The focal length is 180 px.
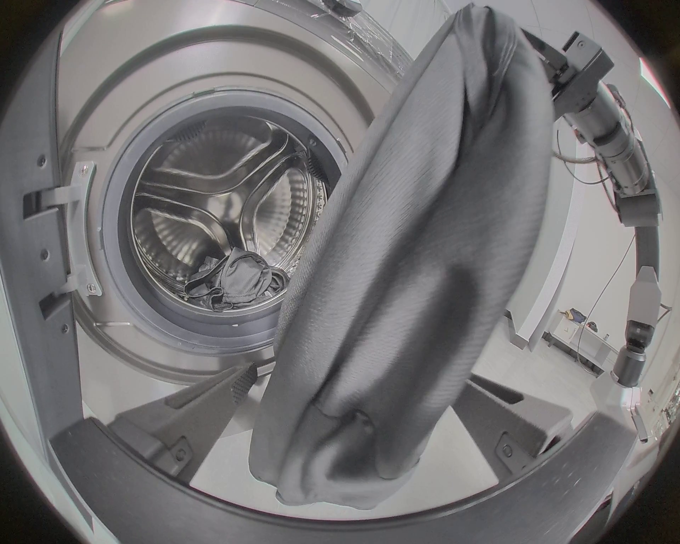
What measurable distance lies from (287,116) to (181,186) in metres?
0.33

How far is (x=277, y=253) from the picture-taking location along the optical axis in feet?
1.72

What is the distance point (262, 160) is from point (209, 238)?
9.26 inches

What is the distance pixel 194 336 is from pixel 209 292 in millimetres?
105

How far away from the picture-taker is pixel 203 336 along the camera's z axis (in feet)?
0.66

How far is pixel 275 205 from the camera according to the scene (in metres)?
0.48

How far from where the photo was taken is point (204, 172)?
1.067ft

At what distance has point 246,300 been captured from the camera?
31.2cm

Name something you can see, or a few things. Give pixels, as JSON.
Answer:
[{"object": "hanging garment", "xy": [410, 269]}]

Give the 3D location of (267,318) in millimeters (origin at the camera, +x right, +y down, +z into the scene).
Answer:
(-121, 80, 293)

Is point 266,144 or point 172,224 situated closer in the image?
point 172,224

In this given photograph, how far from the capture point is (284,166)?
447 millimetres

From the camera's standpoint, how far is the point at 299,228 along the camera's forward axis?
0.54m

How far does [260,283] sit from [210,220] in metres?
0.21

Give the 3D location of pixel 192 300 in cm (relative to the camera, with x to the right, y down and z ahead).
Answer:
(-24.6, 4.9, 25.5)

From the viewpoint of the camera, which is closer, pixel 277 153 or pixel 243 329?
pixel 243 329

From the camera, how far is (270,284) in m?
0.41

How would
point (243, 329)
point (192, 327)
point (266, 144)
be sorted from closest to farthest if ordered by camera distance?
point (192, 327) < point (243, 329) < point (266, 144)
